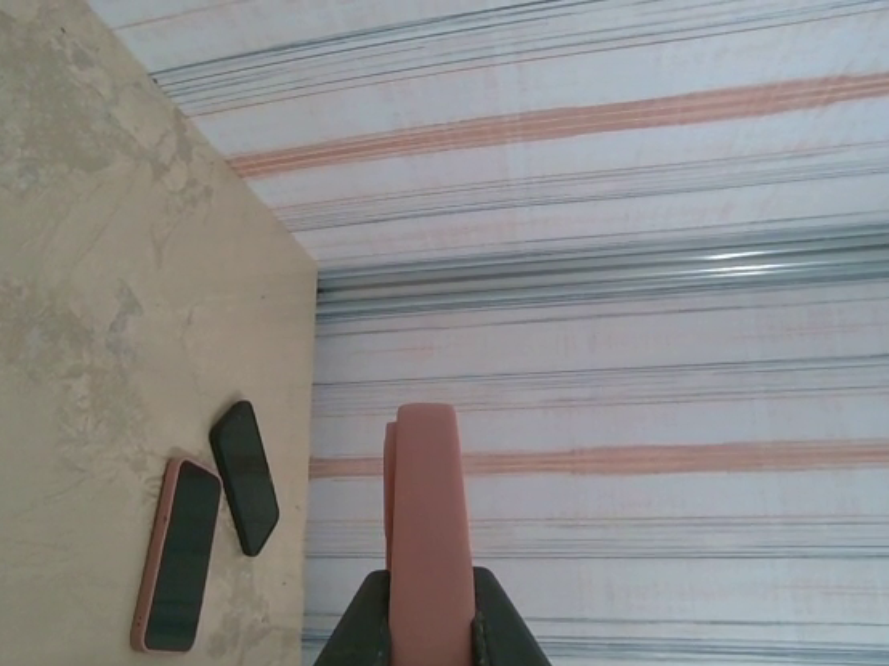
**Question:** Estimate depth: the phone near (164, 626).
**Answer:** About 477 millimeters.

